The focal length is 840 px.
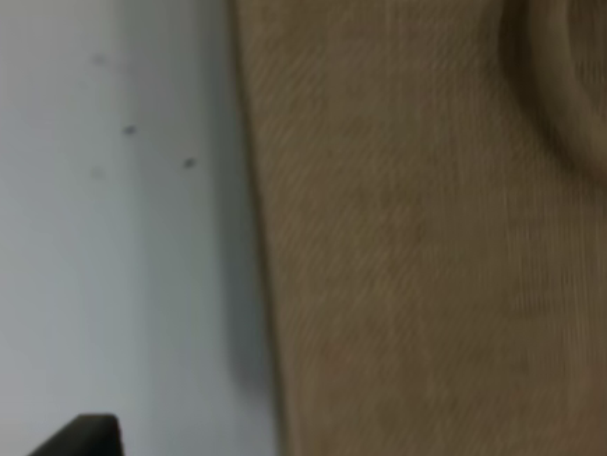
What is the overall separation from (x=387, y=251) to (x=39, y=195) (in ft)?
0.409

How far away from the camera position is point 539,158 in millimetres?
291

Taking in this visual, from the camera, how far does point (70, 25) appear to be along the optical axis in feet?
0.984

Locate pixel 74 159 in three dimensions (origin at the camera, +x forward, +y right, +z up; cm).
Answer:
(30.5, -8.0, 2.4)

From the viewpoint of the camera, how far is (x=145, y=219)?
309 millimetres

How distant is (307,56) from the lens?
268 millimetres

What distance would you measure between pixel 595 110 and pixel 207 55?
5.31 inches

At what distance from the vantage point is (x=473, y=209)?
0.938 feet

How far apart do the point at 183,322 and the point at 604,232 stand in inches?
6.15

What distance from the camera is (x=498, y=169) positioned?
0.946 ft

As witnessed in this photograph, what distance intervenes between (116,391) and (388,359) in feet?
0.348

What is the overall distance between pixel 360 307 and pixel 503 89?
0.089 meters

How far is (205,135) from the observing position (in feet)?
1.011

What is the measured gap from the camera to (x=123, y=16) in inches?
11.87

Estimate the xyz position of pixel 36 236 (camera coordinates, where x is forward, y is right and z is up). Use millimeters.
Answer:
(306, -94, -3)

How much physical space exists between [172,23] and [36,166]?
2.71 inches

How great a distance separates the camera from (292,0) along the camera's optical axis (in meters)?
0.266

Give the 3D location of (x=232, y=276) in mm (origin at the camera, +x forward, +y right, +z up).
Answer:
(314, -26, -18)
